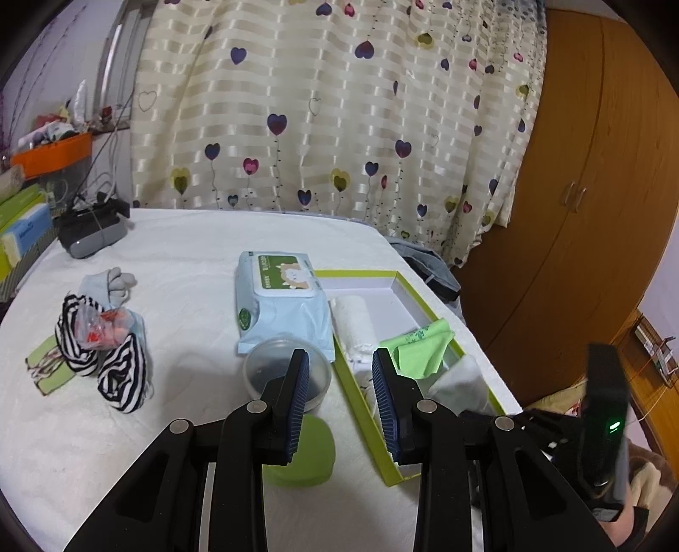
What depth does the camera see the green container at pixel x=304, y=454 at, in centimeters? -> About 14.3 centimeters.
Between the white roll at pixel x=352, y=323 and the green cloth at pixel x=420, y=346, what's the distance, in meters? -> About 0.085 meters.
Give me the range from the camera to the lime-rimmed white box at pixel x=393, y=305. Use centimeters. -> About 39.3 centimeters.
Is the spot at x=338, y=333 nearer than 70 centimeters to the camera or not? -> Yes.
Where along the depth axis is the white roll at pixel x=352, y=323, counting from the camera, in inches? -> About 11.9 inches.
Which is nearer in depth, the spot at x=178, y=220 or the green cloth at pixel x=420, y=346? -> The green cloth at pixel x=420, y=346.
